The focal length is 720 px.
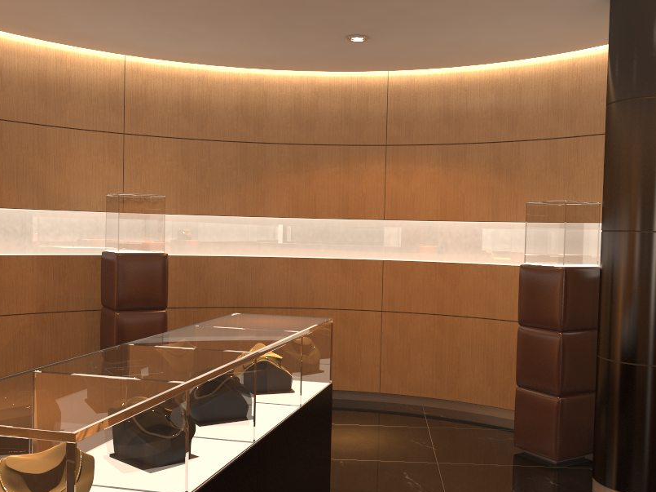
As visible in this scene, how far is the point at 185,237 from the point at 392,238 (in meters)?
2.05

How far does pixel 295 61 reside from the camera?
270 inches

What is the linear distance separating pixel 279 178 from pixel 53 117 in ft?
7.08

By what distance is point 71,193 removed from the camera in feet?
21.9

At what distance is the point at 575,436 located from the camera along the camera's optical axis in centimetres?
542

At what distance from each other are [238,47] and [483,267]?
3.01m

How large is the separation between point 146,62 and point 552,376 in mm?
4678

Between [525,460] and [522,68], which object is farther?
[522,68]

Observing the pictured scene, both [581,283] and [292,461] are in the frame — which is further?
[581,283]

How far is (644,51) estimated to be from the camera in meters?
4.45

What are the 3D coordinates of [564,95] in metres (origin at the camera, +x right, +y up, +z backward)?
(2.08, 1.33, -6.31)

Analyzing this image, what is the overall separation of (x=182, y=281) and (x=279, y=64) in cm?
231

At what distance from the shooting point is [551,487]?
489 centimetres

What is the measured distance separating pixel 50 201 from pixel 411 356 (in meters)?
3.69

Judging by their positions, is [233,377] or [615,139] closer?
[233,377]

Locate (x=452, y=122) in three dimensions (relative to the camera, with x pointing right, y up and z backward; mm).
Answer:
(1208, 1191, -6981)

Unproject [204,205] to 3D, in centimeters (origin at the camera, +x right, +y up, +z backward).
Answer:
(-123, 40, -724)

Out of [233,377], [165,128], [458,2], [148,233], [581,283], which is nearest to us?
[233,377]

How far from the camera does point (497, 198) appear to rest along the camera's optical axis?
22.1 feet

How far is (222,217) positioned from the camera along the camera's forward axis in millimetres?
7302

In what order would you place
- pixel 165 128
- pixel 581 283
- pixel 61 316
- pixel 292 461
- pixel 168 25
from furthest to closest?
pixel 165 128 > pixel 61 316 > pixel 168 25 > pixel 581 283 > pixel 292 461

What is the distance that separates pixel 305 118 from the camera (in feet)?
24.1

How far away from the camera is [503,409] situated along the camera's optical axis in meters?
6.76
